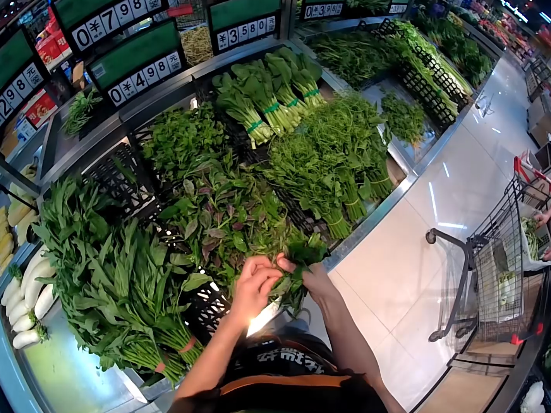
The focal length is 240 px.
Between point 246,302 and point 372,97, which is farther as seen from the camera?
point 372,97

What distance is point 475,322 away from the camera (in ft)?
3.79

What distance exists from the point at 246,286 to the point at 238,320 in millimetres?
65

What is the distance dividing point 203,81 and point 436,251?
180.3 cm

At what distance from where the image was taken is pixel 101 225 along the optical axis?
16.74 inches

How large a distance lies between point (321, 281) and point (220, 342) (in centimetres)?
21.5

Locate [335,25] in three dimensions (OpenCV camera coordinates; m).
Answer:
(0.299, -0.920, 0.919)

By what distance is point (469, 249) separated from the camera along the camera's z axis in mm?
1029

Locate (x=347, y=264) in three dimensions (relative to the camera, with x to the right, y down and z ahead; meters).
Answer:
(0.424, 0.342, 1.329)

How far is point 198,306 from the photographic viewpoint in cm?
59.2

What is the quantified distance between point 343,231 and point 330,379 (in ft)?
1.53

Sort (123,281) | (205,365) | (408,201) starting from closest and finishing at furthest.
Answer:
(205,365) → (123,281) → (408,201)

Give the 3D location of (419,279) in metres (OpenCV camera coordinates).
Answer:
(1.001, 0.511, 1.389)

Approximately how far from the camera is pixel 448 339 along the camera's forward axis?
3.985ft

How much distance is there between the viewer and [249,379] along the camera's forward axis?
25.0 centimetres

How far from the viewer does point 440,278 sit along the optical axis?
1.40 metres

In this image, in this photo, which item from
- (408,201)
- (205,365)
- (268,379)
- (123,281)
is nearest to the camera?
(268,379)

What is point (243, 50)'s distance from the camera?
2.550ft

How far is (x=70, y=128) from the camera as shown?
69.4cm

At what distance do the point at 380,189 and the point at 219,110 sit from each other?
570 millimetres

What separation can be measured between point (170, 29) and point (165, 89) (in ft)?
0.74

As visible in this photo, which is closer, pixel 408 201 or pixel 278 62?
pixel 278 62

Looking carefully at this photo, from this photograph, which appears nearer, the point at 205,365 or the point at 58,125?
the point at 205,365
